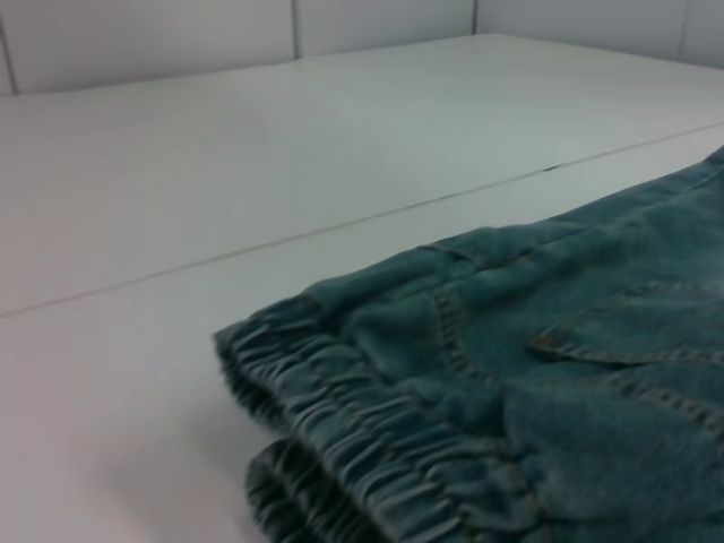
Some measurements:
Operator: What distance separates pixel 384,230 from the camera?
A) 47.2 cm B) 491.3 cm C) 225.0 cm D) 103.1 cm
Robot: A
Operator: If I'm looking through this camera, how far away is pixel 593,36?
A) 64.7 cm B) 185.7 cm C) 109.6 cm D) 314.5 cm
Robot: C
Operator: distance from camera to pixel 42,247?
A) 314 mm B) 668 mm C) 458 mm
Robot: C
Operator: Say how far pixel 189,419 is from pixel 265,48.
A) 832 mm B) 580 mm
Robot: A
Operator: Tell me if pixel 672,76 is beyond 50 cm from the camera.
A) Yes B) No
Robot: A
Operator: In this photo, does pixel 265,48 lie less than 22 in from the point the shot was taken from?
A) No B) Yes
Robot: A
